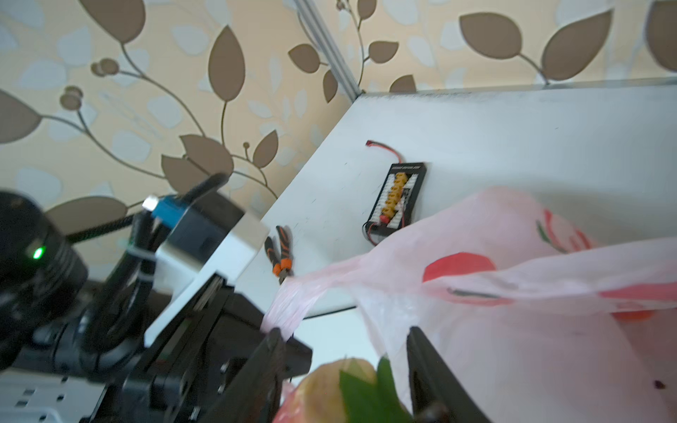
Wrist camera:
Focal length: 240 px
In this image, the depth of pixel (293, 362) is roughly 18.6 cm.
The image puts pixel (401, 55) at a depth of 56.7 cm.
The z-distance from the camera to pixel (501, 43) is 41.2 cm.
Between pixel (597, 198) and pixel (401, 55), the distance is 46.9 cm.
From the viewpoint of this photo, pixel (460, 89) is 52.6 cm away.
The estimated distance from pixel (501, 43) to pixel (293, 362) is 54.0 cm.
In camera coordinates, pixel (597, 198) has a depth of 27.1 cm.
